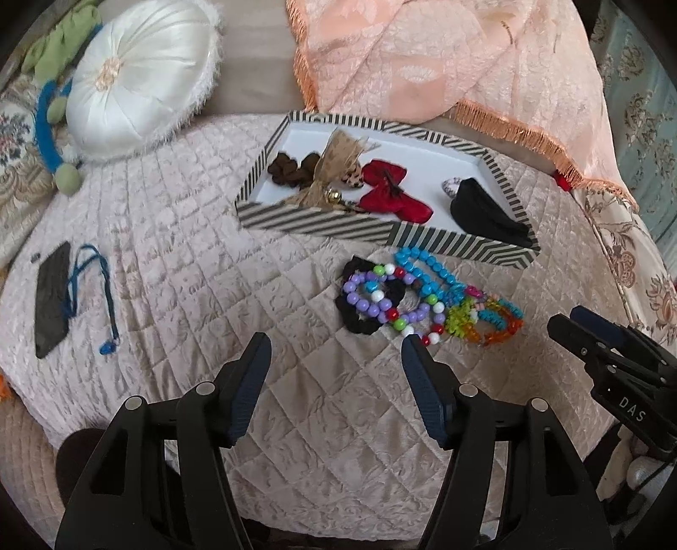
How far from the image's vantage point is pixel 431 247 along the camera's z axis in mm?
243

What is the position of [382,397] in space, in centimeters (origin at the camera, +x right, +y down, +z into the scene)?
(3.4, 8.6, 17.1)

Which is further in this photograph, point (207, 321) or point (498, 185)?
point (498, 185)

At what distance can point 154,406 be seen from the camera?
0.065 m

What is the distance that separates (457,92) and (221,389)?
0.525 meters

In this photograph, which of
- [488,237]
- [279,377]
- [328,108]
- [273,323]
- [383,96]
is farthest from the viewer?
[328,108]

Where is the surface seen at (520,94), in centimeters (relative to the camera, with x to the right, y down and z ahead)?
(36.4, -35.8, 31.7)

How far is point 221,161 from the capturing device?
32.2 centimetres

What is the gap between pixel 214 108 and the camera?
1.472 feet

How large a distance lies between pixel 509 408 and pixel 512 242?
224 mm

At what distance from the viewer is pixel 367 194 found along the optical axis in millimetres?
270

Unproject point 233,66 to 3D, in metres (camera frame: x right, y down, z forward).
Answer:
(-0.207, -0.431, 0.373)

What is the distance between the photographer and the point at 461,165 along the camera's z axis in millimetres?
361

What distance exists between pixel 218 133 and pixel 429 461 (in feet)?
1.719

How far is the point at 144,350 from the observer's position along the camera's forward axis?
167mm

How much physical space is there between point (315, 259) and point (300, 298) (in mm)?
42

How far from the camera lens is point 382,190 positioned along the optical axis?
0.890 feet

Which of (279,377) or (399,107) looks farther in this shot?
(399,107)

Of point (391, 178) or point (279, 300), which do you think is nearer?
point (279, 300)

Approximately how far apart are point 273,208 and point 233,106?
0.421m

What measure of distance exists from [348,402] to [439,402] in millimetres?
112

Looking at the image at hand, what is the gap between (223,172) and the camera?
0.308 meters

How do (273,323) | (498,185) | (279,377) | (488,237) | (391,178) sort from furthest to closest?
(498,185) → (391,178) → (488,237) → (273,323) → (279,377)
